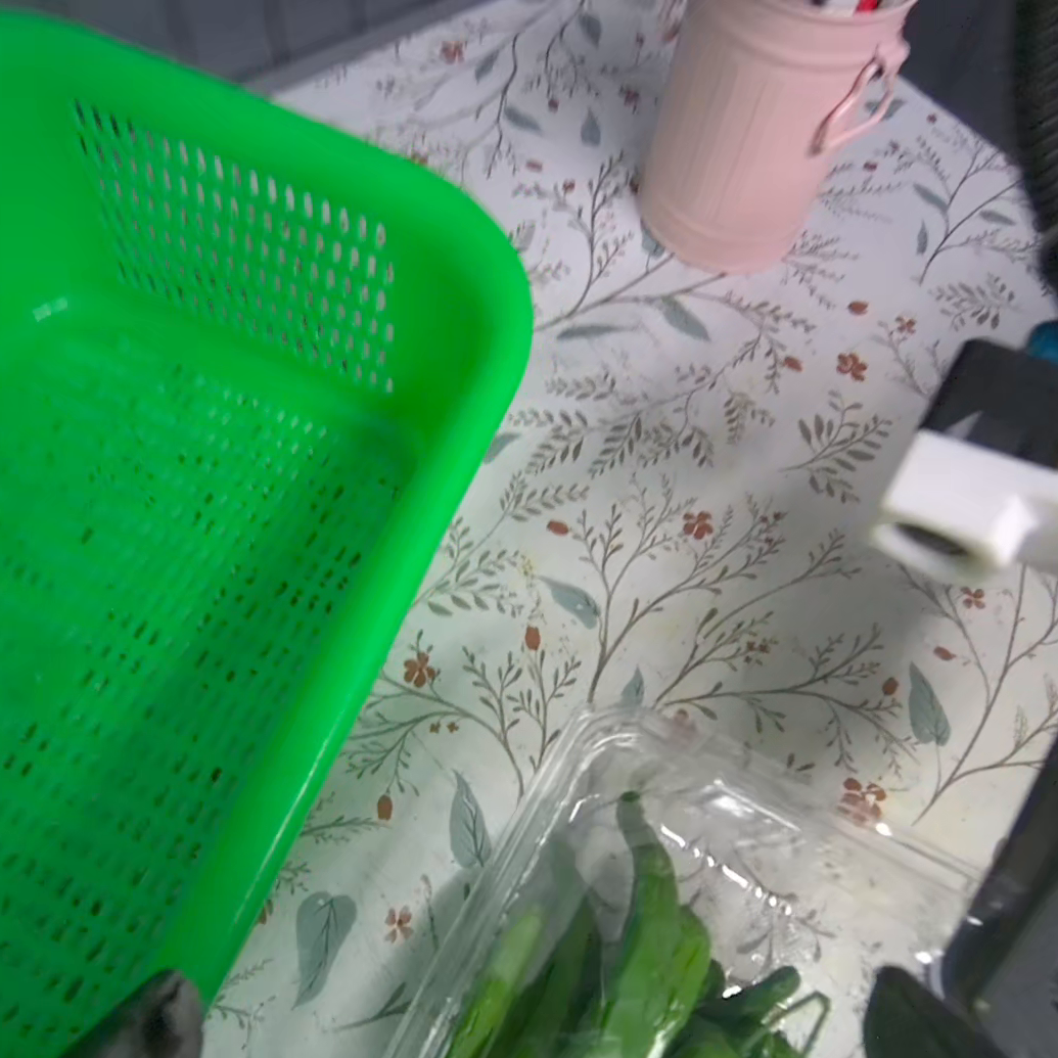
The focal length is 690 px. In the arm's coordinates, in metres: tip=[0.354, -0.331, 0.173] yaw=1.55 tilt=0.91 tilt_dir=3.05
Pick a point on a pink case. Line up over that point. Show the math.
Pink case: pixel (774, 74)
Spot straight below the gripper: (491, 979)
Error right in the image ≈ 0.110 m
Error up in the image ≈ 0.315 m
Image right, in the arm's axes = (cos(yaw), sin(yaw)) = (cos(1.55), sin(1.55)) = (0.021, 1.000)
Image up, in the arm's axes = (-sin(yaw), cos(yaw)) = (-1.000, 0.021)
Move = error right × image right + error up × image up = 0.110 × (0.021, 1.000) + 0.315 × (-1.000, 0.021) = (-0.313, 0.117) m
Goal = tip + move = (0.354, -0.331) + (-0.313, 0.117) = (0.041, -0.214) m
Distance to move = √((-0.313)² + 0.117²) = 0.334 m
Already lined up (within 0.02 m)? 0.334 ≥ 0.02, so no
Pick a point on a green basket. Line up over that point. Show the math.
Green basket: pixel (31, 364)
Spot straight below the gripper: (491, 979)
Error right in the image ≈ -0.206 m
Error up in the image ≈ 0.228 m
Image right, in the arm's axes = (cos(yaw), sin(yaw)) = (cos(1.55), sin(1.55)) = (0.021, 1.000)
Image up, in the arm's axes = (-sin(yaw), cos(yaw)) = (-1.000, 0.021)
Move = error right × image right + error up × image up = -0.206 × (0.021, 1.000) + 0.228 × (-1.000, 0.021) = (-0.232, -0.201) m
Goal = tip + move = (0.354, -0.331) + (-0.232, -0.201) = (0.122, -0.532) m
Distance to move = √((-0.232)² + (-0.201)²) = 0.307 m
Already lined up (within 0.02 m)? 0.307 ≥ 0.02, so no
